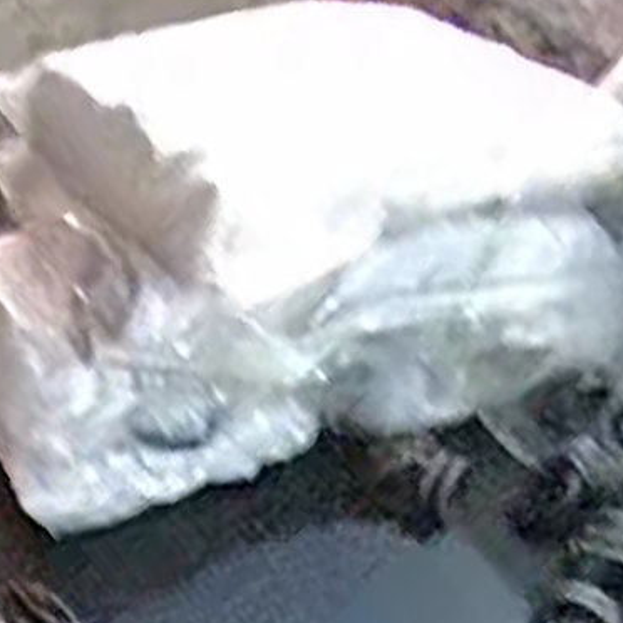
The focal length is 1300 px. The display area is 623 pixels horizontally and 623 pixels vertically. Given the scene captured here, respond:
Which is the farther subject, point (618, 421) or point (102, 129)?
point (618, 421)

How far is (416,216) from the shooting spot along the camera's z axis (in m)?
0.587

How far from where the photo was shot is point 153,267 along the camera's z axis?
546mm

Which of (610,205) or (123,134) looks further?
(610,205)

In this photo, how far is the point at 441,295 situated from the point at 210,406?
0.117m

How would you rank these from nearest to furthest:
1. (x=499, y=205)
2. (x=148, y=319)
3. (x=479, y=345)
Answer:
(x=148, y=319) < (x=499, y=205) < (x=479, y=345)

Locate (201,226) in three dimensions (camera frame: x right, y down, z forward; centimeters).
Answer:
(-4.4, -3.4, 52.0)

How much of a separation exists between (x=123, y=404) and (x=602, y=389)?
10.04 inches

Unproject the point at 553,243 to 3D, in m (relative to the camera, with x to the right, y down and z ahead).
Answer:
(0.113, -0.031, 0.624)

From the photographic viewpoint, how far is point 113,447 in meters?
0.589

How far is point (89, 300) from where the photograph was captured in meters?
0.576

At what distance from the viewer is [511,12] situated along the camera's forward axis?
1218 millimetres

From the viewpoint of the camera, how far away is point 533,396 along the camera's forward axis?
26.99 inches

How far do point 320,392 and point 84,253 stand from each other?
0.132m

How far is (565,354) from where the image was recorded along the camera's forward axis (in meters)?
0.681

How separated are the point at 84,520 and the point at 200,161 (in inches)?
7.00

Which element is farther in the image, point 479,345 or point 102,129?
point 479,345

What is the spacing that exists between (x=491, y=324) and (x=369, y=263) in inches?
4.13

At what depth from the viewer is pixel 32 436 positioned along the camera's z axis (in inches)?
22.57

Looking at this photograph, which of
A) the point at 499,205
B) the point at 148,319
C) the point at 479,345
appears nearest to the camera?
the point at 148,319

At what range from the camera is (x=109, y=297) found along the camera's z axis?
559 millimetres

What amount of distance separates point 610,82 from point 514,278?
13.1 cm

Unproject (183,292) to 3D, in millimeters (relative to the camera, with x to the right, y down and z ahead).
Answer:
(-54, -8, 543)
